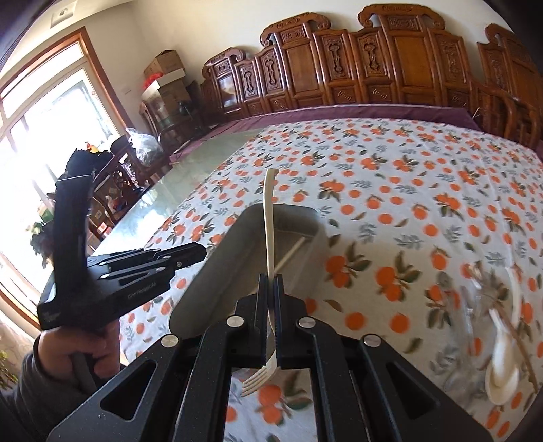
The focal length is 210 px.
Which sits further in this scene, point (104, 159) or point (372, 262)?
point (104, 159)

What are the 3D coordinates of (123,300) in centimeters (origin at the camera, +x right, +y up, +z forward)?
(-10.1, -4.9, 11.2)

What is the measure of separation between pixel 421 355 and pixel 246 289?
227 millimetres

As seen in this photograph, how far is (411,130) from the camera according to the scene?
40.5 centimetres

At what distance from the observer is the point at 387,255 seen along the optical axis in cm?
22.7

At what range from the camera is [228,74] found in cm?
136.2

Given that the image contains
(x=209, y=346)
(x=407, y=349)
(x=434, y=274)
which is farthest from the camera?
(x=434, y=274)

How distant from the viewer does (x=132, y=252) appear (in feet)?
0.61

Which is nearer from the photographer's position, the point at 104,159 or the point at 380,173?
the point at 380,173

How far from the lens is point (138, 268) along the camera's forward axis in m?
0.15

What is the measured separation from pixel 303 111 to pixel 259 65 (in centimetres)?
54.5

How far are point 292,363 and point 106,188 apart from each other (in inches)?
67.62

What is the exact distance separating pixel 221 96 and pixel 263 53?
0.59 meters

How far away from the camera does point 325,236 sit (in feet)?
0.81

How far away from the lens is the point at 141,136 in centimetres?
154.8

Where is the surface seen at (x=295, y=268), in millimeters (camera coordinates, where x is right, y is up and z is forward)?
(32, -50, 264)

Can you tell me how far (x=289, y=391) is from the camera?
0.16 m

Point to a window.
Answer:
[40,135]
